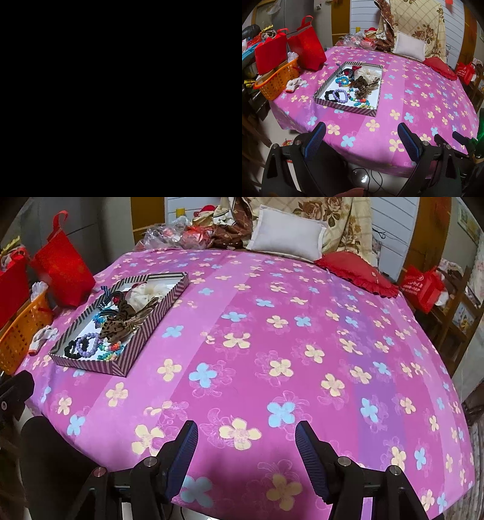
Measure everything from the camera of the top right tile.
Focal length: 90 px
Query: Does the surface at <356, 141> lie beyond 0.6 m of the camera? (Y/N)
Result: N
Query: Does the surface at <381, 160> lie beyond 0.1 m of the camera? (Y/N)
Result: Y
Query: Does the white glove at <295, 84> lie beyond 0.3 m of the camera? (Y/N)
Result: Y
